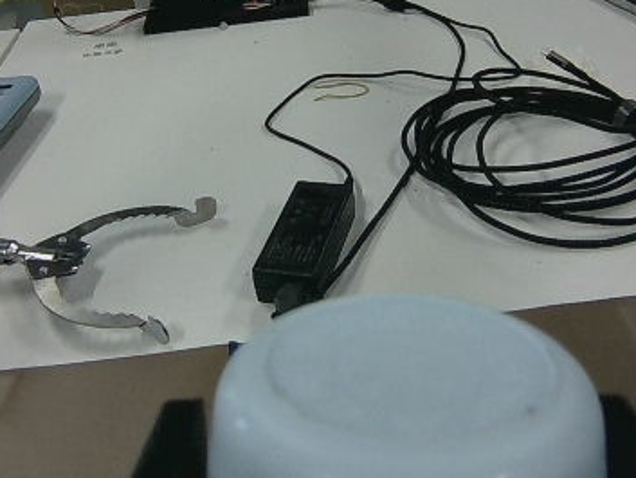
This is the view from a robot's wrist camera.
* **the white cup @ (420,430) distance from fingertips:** 0.04 metres.
